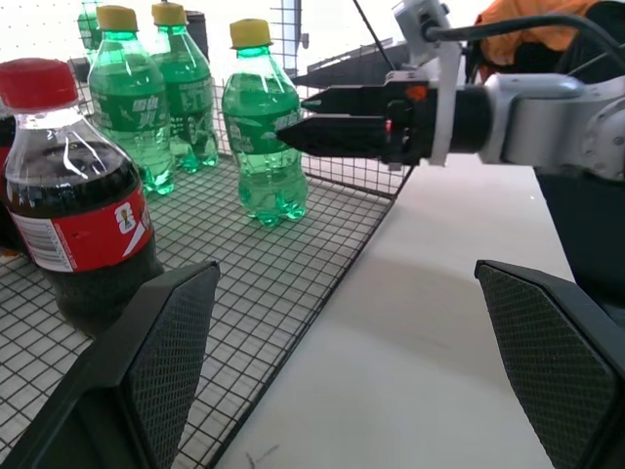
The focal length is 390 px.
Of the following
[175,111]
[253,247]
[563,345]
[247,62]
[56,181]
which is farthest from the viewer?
[175,111]

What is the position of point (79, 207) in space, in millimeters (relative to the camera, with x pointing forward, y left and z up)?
(179, 109, 13)

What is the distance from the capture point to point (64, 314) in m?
0.218

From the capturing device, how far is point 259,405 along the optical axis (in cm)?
20.9

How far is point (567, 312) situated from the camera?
0.227 ft

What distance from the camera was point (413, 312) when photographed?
0.880ft

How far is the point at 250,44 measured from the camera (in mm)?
271

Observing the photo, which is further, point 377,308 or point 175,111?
point 175,111

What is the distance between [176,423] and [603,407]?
0.240 feet

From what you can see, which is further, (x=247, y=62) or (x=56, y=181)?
(x=247, y=62)

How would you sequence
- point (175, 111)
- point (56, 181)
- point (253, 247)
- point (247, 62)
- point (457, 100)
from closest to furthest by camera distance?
point (56, 181) → point (457, 100) → point (247, 62) → point (253, 247) → point (175, 111)

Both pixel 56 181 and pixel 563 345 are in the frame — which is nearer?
pixel 563 345

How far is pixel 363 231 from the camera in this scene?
346 mm

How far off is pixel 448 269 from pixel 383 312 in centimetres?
7.6

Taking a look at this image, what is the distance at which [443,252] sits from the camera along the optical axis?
32.5cm

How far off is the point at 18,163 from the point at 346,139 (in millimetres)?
181

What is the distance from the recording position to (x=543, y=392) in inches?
2.93

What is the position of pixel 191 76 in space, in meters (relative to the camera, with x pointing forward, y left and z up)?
(0.370, 0.116, 0.154)

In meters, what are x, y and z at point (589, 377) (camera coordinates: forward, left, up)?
(0.062, -0.045, -0.023)

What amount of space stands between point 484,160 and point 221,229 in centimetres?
21.8

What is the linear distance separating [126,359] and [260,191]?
0.890 ft

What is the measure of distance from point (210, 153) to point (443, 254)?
0.270 m

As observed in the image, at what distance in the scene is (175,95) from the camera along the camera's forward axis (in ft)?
1.207
